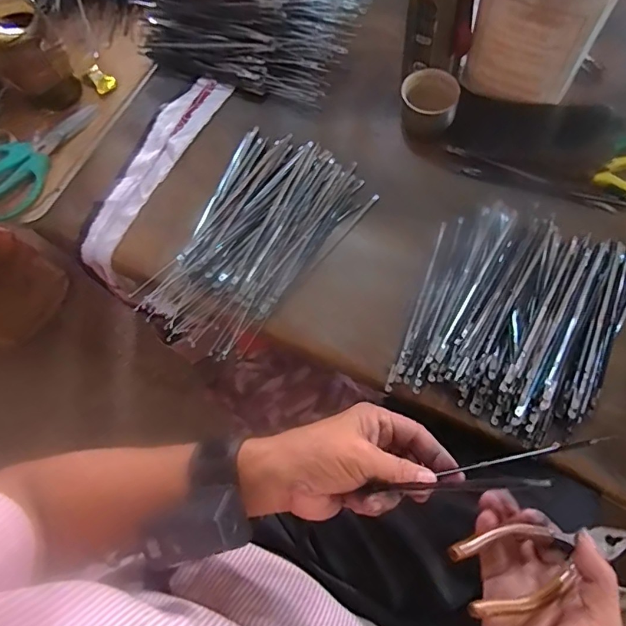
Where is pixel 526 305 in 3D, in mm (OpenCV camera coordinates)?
(207, -8, 445)

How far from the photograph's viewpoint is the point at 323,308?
51.5 centimetres

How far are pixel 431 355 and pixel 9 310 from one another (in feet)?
3.773

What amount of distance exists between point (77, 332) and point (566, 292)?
1.146 m

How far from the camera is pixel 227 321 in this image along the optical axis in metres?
0.494

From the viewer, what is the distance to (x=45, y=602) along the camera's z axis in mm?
241

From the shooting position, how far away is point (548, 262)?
0.460 m

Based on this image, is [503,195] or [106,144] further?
[106,144]

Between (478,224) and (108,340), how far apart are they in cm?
100.8

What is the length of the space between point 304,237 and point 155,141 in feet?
0.762

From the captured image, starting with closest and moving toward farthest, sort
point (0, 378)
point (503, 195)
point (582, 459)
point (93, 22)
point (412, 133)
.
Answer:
1. point (582, 459)
2. point (503, 195)
3. point (412, 133)
4. point (93, 22)
5. point (0, 378)

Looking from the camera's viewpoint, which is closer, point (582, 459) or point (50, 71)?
point (582, 459)

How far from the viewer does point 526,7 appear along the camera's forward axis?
0.437 m

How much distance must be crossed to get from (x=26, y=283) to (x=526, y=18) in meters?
1.194

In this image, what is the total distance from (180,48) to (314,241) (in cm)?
33.4

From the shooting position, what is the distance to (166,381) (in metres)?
1.185

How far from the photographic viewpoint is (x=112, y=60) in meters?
0.675

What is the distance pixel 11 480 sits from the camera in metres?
0.346

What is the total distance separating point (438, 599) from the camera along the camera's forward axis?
0.394 metres

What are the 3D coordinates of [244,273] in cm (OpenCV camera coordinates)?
(-7.0, -4.1, 49.9)

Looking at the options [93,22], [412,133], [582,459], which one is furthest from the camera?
[93,22]

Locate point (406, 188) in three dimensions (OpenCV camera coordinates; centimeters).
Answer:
(10.8, -14.3, 53.7)

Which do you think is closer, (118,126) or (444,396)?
(444,396)
